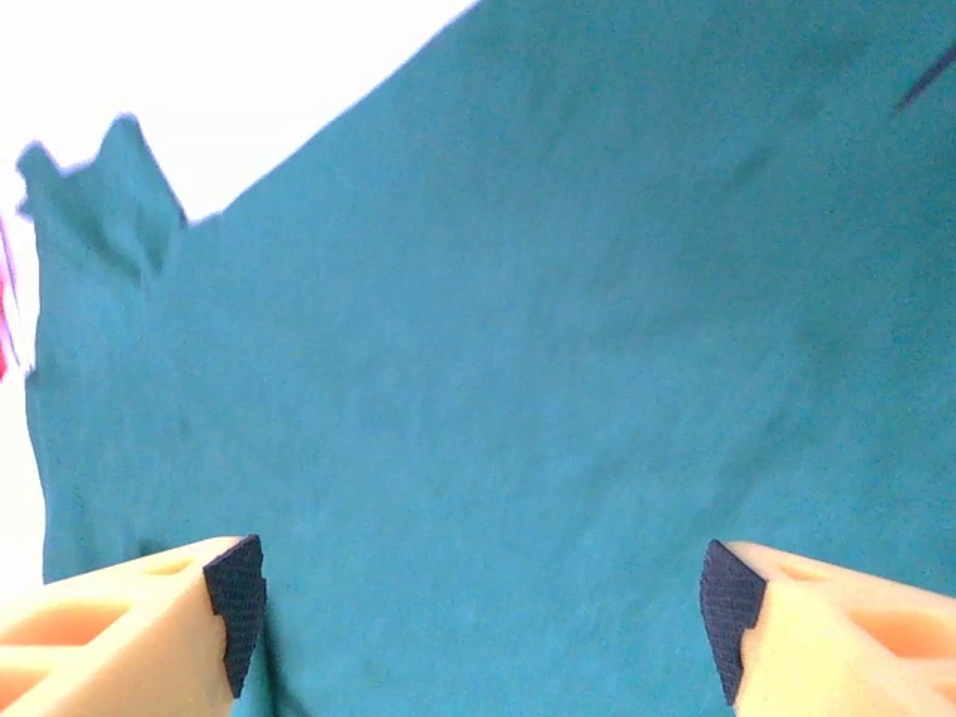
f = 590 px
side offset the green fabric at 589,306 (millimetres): right: 37
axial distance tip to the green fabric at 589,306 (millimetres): 121
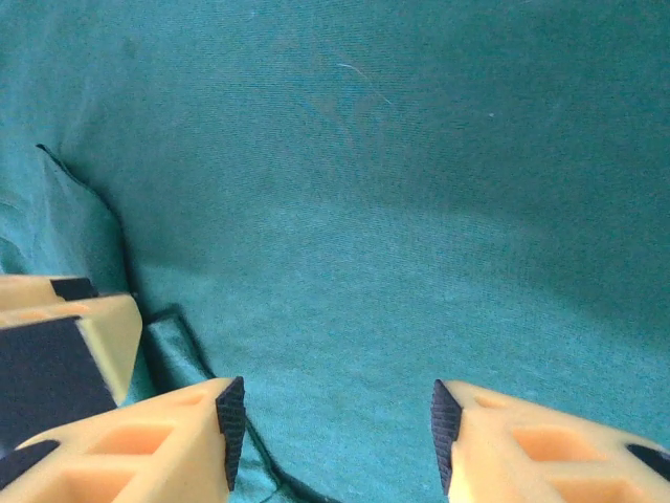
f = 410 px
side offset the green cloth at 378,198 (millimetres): right: 13
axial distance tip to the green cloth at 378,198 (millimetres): 57
